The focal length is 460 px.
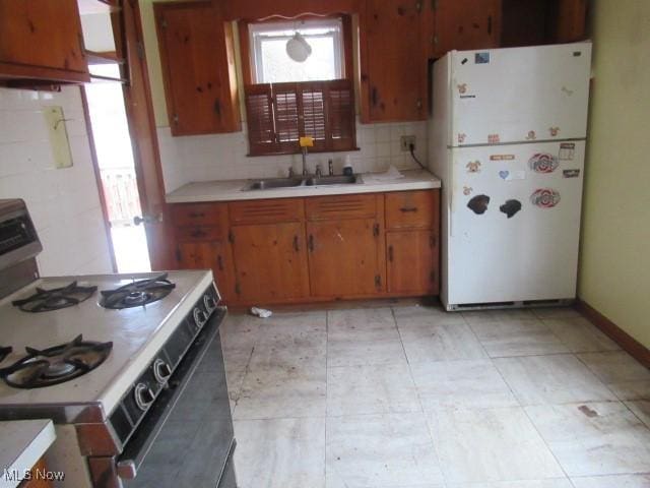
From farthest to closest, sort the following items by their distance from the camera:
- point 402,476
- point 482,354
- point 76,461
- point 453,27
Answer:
point 453,27
point 482,354
point 402,476
point 76,461

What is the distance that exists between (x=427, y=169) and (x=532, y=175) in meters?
0.87

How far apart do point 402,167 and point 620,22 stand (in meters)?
1.60

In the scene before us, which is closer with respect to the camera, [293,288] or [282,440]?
[282,440]

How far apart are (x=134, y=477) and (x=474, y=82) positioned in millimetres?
2614

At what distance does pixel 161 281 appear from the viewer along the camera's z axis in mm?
1448

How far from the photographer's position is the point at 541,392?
2.21m

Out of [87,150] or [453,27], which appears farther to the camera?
[453,27]

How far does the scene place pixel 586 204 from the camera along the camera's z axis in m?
2.91

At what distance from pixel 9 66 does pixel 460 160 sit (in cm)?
229

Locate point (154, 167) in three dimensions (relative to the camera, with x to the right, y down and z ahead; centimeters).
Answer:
(-93, -42, 253)

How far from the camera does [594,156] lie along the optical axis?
278cm

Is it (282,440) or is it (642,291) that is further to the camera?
(642,291)

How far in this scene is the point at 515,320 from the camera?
2971 mm

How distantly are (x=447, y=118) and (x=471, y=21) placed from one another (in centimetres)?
76

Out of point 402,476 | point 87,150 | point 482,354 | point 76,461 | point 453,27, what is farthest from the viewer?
point 453,27

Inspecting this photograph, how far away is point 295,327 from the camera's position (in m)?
3.09

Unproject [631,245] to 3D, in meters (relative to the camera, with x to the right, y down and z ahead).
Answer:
(1.64, 0.01, 2.48)

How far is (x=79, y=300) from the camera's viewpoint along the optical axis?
1.37 m

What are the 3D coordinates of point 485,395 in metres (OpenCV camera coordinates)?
(0.77, 0.73, 2.22)

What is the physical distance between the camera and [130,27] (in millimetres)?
2117

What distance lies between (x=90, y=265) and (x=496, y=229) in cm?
231

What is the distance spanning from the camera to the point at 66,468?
2.72ft
